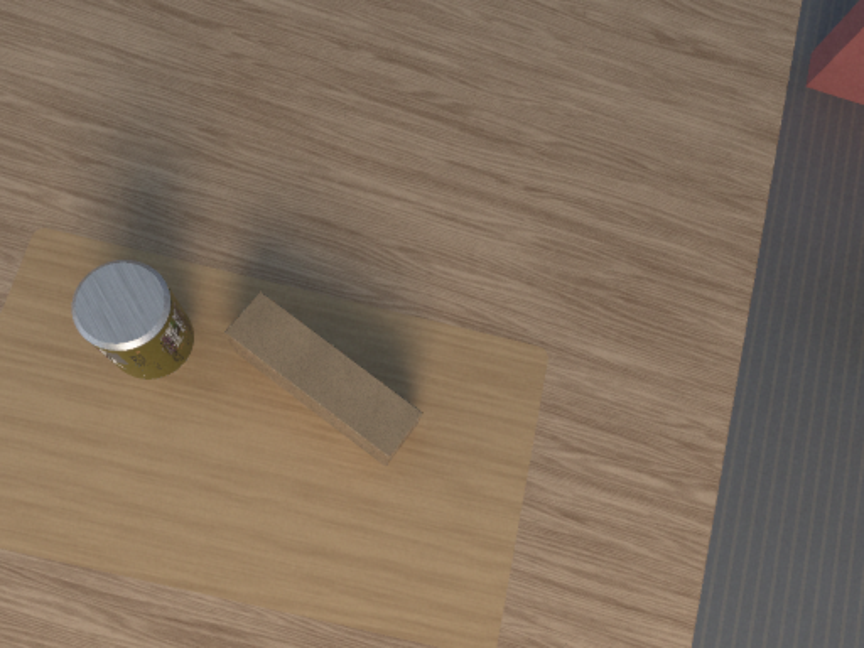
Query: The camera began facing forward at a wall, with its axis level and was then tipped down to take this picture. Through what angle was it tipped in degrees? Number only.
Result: 72
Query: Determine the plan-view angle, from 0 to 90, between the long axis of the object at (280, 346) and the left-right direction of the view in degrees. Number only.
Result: 36
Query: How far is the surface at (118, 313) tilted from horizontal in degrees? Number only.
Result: 0
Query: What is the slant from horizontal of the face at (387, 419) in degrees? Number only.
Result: 0
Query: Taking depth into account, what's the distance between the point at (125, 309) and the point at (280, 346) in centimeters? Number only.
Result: 12
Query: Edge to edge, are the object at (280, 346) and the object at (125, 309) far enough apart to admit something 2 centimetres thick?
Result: Yes
